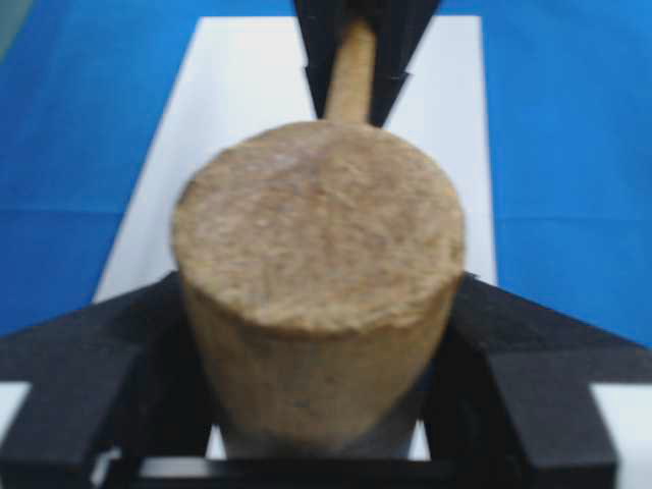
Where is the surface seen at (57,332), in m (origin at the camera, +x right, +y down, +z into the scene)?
(-0.040, 0.014, 0.101)

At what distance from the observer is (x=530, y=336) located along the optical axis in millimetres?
99

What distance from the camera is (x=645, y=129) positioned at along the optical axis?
0.421 metres

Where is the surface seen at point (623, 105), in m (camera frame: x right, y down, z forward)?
(0.209, -0.092, 0.436)

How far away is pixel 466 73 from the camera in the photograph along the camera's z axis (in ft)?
1.529

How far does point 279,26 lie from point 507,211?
249 millimetres

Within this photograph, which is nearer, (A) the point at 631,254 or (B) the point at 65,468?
(B) the point at 65,468

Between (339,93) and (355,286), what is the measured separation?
113 mm

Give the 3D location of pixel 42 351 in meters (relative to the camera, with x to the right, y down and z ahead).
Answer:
(-0.040, 0.016, 0.094)

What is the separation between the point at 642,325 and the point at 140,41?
0.421m

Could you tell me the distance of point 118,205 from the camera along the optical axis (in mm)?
417

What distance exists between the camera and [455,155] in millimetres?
417

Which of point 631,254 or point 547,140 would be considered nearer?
point 631,254

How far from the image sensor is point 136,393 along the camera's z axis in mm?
105

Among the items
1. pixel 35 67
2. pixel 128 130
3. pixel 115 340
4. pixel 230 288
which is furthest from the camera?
pixel 35 67

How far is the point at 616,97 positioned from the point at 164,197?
0.312 metres

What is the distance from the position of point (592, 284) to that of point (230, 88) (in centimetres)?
28.2

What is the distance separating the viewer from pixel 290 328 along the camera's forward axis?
72 mm

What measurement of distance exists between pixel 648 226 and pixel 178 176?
0.949 ft

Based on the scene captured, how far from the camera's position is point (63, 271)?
0.387m

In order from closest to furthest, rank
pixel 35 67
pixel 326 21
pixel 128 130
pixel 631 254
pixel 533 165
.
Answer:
pixel 326 21 → pixel 631 254 → pixel 533 165 → pixel 128 130 → pixel 35 67

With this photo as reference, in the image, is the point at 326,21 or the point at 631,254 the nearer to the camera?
the point at 326,21

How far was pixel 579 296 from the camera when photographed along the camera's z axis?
13.72 inches
